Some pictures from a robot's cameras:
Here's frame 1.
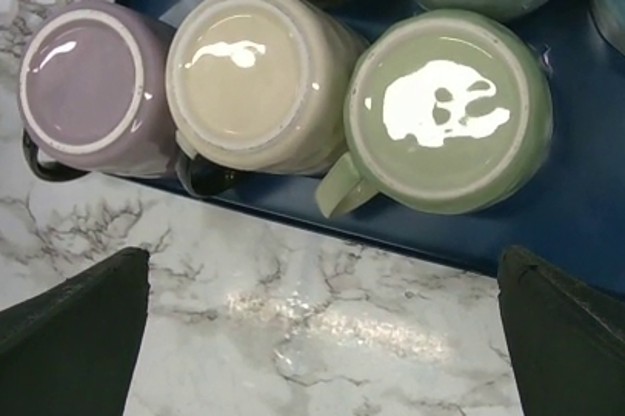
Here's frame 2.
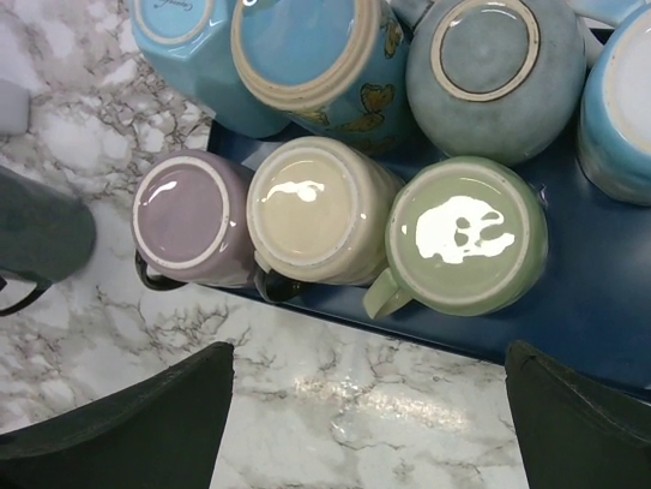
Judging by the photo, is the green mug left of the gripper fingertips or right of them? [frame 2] right
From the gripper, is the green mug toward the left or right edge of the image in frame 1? right
